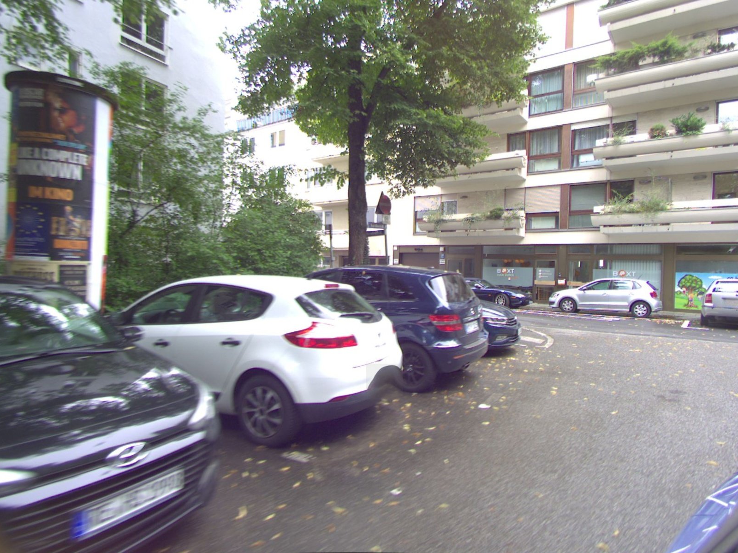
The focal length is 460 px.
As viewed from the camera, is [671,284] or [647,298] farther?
[671,284]

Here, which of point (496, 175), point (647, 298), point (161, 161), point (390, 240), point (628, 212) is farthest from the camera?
point (390, 240)

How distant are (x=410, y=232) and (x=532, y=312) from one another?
11096 millimetres

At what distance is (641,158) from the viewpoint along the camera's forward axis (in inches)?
742

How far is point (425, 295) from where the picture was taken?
5892 millimetres

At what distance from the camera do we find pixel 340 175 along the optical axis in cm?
1460

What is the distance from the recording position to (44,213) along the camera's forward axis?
21.4 ft

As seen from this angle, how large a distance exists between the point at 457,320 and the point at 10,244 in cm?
649

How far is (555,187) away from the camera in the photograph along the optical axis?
72.8ft

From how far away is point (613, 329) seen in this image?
39.5 feet

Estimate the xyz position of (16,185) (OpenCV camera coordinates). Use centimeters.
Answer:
(-514, -127, 651)

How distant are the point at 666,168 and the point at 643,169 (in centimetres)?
84

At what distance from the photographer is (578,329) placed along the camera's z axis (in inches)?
482

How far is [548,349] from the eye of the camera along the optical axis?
888cm

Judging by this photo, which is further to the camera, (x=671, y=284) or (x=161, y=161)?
(x=671, y=284)

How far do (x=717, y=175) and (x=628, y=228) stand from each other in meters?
6.15

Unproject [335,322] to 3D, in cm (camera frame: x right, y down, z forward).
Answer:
(-29, 39, 400)

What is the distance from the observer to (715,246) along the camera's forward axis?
22681mm

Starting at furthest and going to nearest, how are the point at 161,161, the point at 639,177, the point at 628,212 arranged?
the point at 639,177, the point at 628,212, the point at 161,161

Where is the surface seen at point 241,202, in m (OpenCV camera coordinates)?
(-3.39, -1.88, 12.05)

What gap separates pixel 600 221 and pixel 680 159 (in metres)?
3.70

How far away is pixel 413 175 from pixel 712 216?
38.1ft

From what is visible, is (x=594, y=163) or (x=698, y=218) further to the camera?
(x=594, y=163)
